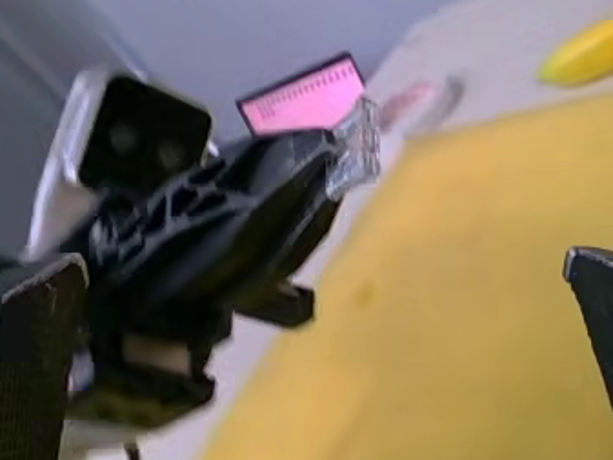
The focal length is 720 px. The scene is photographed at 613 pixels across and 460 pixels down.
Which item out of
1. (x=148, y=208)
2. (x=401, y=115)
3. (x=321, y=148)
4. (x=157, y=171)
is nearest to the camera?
(x=321, y=148)

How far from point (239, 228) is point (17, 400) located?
71 millimetres

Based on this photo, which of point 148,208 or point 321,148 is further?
point 148,208

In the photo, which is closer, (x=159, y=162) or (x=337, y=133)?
(x=337, y=133)

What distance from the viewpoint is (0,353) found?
0.071 meters

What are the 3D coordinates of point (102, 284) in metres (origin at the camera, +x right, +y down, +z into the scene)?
(-0.049, 0.013, 0.171)

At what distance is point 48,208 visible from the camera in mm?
214

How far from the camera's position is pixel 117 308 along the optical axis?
0.169 metres

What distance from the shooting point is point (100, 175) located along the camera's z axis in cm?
21.9

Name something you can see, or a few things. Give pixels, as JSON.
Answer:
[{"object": "clear chip", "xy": [357, 142]}]

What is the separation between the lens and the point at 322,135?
13.3cm

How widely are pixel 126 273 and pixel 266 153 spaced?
0.157 ft

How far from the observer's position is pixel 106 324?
169 millimetres

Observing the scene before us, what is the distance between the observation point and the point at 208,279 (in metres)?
0.152

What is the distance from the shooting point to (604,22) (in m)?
0.510

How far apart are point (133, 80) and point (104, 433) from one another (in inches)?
4.25

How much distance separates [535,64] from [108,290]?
508mm

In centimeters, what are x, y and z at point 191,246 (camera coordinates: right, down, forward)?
(-2.5, 0.3, 15.3)
